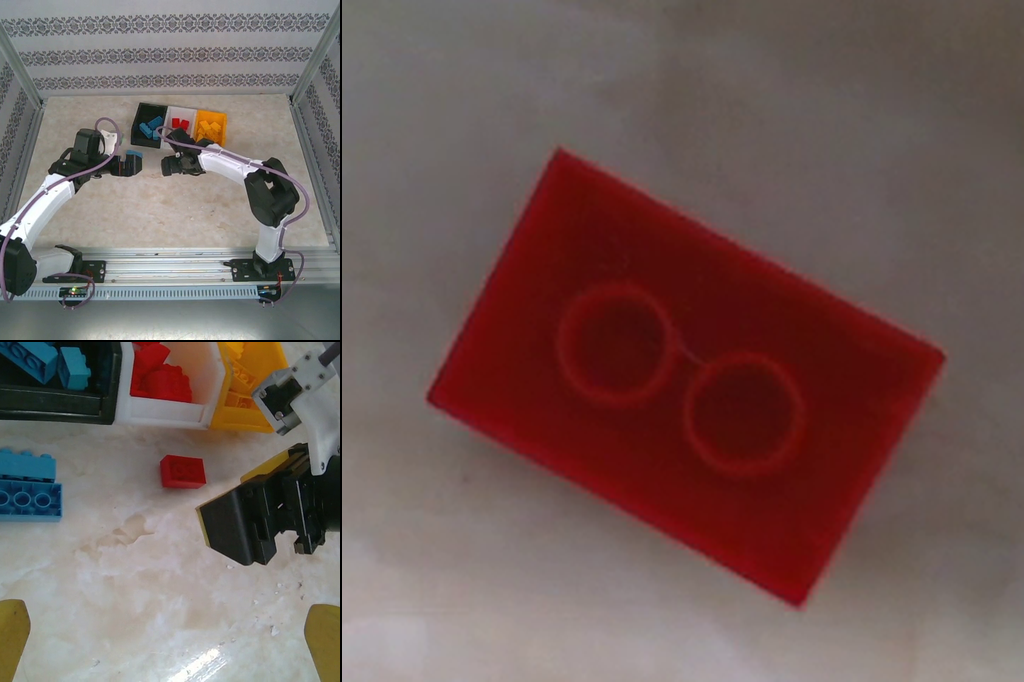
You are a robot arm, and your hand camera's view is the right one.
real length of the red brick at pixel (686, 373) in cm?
Approximately 4.8 cm
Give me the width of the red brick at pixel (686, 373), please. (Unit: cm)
Approximately 3.1 cm
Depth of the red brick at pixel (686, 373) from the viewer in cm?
Approximately 12.2 cm
